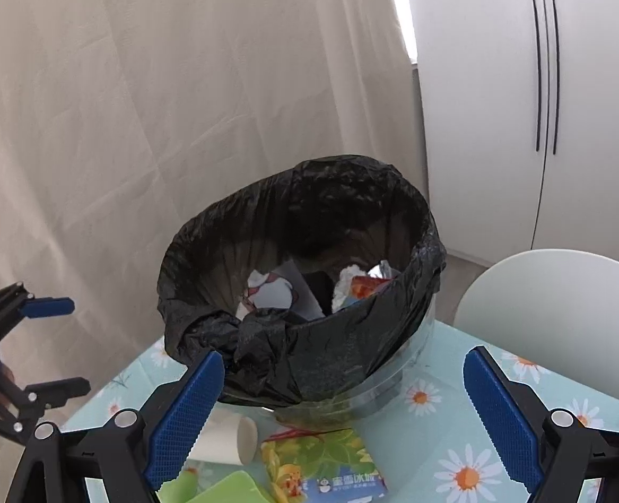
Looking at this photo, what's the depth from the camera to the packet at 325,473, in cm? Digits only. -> 23
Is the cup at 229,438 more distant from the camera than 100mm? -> Yes.
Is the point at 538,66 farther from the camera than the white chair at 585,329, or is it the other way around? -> point at 538,66
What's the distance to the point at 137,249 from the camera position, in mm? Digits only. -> 608
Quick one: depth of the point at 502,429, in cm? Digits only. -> 7
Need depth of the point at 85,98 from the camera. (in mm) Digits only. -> 442
